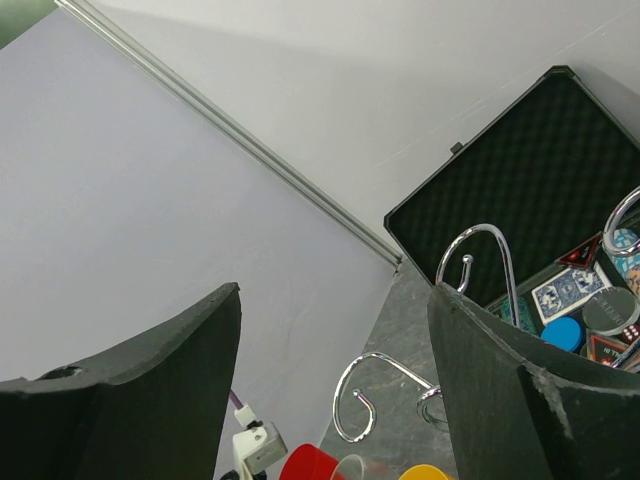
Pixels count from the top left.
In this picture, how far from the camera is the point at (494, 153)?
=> 59.2 cm.
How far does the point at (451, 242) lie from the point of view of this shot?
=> 65.5 cm.
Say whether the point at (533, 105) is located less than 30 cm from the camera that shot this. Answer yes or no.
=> No.
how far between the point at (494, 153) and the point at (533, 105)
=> 7.7 cm.
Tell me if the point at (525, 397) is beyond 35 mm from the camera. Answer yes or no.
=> Yes.
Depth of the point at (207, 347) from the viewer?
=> 11.0 cm.
